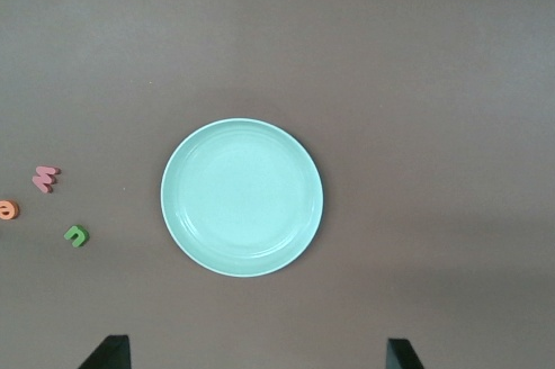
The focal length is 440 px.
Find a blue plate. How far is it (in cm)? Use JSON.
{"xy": [241, 192], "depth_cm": 54.8}
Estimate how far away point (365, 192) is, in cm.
54.7
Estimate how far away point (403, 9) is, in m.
0.504
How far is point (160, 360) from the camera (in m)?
0.607
